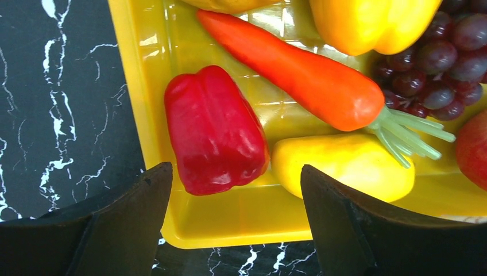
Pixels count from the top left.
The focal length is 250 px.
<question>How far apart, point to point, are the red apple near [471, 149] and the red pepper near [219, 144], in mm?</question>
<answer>About 207mm.</answer>
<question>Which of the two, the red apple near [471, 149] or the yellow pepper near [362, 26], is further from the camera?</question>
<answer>The red apple.</answer>
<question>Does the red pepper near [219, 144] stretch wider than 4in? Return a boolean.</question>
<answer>False</answer>
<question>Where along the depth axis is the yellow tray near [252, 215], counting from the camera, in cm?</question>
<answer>About 21.2cm.</answer>
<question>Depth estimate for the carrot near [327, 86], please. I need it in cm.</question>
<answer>About 16.4cm.</answer>
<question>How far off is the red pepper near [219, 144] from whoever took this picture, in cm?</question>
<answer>About 15.7cm.</answer>
